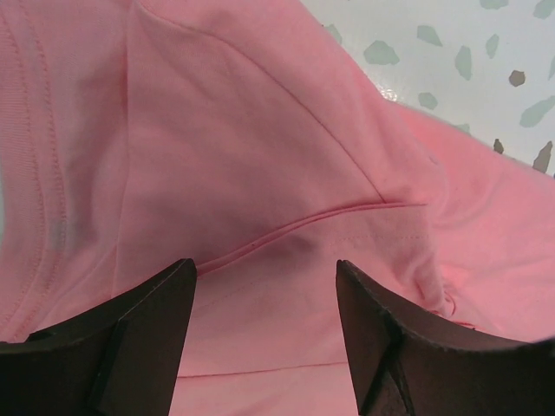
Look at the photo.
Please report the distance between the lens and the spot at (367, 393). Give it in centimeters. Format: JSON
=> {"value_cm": 9.7}
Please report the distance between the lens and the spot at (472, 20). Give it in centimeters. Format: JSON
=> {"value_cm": 15.4}
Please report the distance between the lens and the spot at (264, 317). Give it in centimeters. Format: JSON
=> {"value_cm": 18.3}
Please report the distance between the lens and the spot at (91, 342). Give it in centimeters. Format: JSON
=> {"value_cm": 6.7}
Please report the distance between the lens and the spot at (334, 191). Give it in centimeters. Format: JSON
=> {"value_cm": 15.6}
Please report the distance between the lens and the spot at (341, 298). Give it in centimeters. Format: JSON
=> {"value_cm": 13.6}
